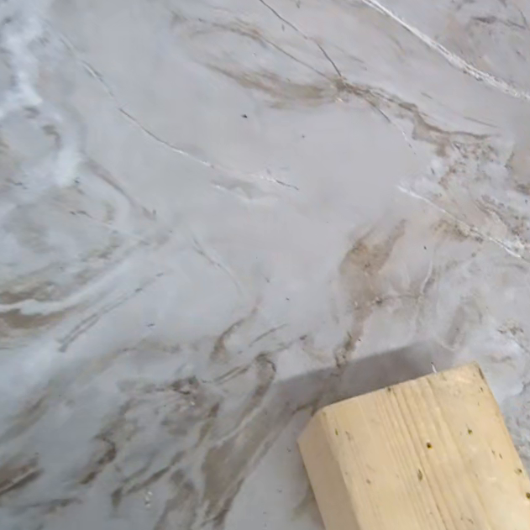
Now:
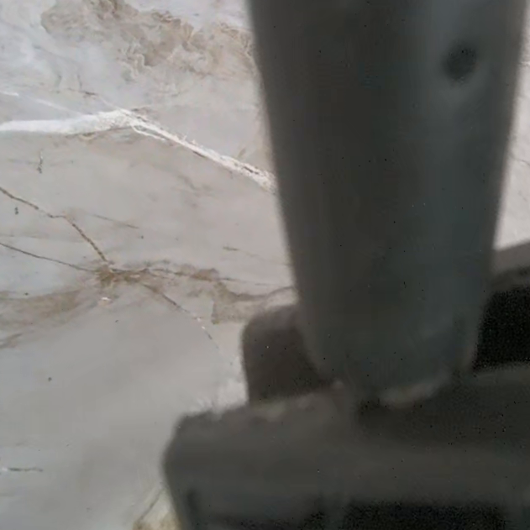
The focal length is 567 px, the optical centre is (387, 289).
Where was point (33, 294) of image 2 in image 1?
[293, 82]
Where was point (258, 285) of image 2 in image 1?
[445, 124]
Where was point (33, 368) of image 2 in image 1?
[292, 126]
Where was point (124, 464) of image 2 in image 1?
[350, 204]
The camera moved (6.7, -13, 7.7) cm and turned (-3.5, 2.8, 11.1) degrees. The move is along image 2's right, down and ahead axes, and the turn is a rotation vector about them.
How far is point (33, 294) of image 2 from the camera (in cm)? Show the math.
In image 1: (293, 82)
Lens distortion: small, but non-square pixels can throw off triangulation
Estimated depth ≈ 26.9 cm
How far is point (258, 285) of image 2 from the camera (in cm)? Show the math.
In image 1: (445, 124)
Lens distortion: small, but non-square pixels can throw off triangulation
Estimated depth ≈ 30.5 cm
